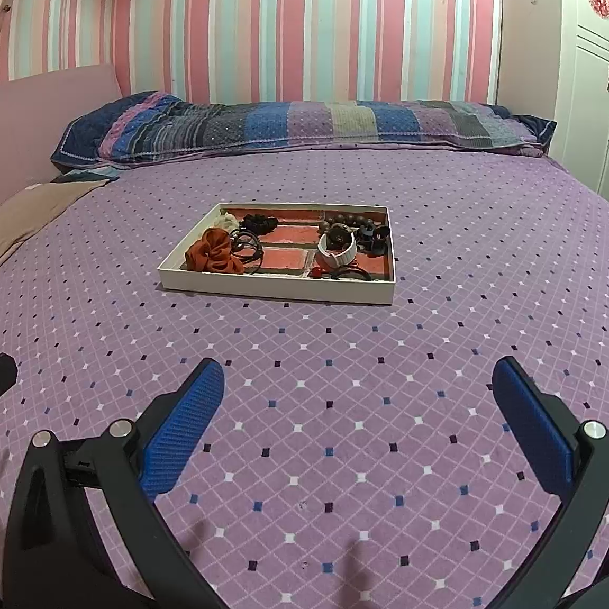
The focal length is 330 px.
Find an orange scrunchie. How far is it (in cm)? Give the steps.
Position in the image: (209, 253)
Edges: (214, 272), (216, 227)
Size in pixels = sqrt((216 - 214)^2 + (272 - 227)^2) = 45 px
Actual size ≈ 5.9 cm
Distance = focal length * actual size / size in pixels = 330 * 5.9 / 45 = 43.3 cm
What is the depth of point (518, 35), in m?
1.24
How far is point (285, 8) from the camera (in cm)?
128.9
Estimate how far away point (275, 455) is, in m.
0.23
